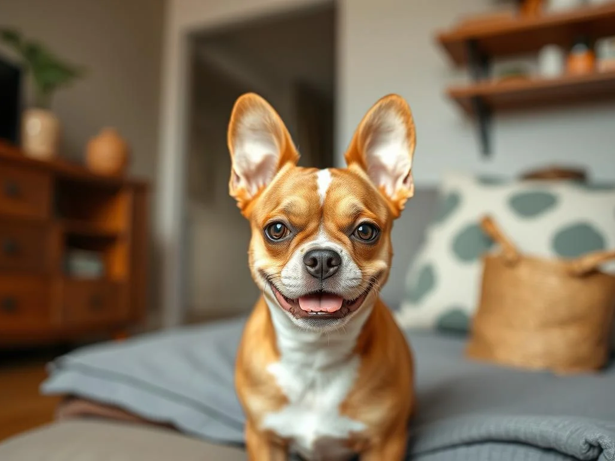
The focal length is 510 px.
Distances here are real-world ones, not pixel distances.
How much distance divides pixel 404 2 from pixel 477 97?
2.84ft

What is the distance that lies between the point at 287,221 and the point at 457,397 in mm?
476

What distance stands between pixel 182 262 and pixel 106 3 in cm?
167

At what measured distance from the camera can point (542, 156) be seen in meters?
2.24

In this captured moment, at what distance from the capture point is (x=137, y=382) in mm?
888

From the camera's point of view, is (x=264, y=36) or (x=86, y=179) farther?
(x=264, y=36)

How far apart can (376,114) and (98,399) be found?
69 cm

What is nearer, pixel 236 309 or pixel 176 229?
pixel 176 229

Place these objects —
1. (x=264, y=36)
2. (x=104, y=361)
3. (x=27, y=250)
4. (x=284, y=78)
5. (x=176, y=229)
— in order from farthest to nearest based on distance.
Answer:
(x=284, y=78) → (x=264, y=36) → (x=176, y=229) → (x=27, y=250) → (x=104, y=361)

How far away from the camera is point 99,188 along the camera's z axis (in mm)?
2641

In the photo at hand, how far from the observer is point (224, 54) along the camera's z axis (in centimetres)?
436

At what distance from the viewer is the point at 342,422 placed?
0.56m

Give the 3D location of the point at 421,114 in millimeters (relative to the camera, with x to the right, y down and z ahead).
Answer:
(553, -565, 2504)

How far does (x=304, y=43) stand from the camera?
440 centimetres

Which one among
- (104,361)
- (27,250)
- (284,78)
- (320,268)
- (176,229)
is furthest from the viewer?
(284,78)

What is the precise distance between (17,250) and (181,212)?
4.96 feet

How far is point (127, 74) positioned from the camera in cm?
326

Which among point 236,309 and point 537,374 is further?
point 236,309

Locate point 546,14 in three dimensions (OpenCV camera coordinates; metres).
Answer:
(0.86, -0.78, 1.86)

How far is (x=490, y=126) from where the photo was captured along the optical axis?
2321mm

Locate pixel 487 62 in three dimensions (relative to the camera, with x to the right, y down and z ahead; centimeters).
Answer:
(80, -75, 229)

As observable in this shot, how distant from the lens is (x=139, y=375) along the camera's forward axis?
2.94ft

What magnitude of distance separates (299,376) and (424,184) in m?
1.44
